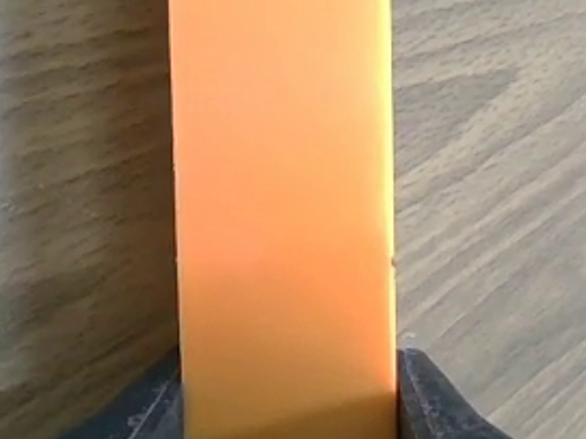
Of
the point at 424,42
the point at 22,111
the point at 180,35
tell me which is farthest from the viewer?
the point at 424,42

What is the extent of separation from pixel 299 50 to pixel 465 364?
0.416ft

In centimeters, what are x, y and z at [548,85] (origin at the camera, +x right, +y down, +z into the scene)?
(7.3, -3.8, 24.0)

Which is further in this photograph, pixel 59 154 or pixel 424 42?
pixel 424 42

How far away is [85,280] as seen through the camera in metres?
0.148

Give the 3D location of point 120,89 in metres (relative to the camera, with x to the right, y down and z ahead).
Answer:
(-0.030, -0.023, 0.153)

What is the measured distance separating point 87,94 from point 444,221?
9.9cm

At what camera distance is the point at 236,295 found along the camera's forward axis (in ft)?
0.376

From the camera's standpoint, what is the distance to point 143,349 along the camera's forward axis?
15.5cm

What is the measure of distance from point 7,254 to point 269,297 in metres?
0.050

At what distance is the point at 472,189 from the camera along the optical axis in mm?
218

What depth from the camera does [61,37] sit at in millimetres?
146

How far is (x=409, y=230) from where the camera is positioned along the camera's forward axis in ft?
0.665

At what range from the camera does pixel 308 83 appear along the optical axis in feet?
0.374

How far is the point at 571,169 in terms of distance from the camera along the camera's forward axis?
0.815 feet

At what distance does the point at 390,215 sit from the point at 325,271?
0.038 feet

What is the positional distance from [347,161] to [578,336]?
0.165 metres

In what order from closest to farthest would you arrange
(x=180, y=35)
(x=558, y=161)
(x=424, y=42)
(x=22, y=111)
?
(x=180, y=35) < (x=22, y=111) < (x=424, y=42) < (x=558, y=161)

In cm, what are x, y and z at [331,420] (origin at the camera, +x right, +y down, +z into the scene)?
(0.5, 2.8, 11.5)

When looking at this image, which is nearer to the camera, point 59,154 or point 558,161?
point 59,154

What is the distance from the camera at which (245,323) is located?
115 mm

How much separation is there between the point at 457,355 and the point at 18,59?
12.9 cm
